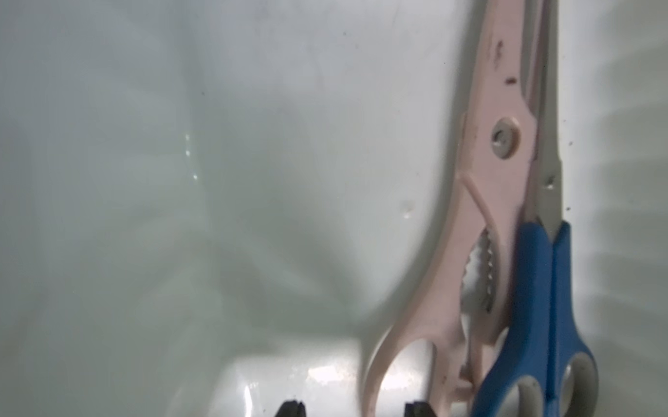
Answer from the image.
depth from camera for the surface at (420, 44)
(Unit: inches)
about 4.0 inches
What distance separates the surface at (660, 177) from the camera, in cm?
about 9.7 centimeters
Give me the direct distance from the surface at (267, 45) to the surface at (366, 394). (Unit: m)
about 0.109 meters
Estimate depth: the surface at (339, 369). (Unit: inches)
about 4.5 inches
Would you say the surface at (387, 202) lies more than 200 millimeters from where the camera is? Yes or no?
no
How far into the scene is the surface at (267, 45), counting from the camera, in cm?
about 9.8 centimeters
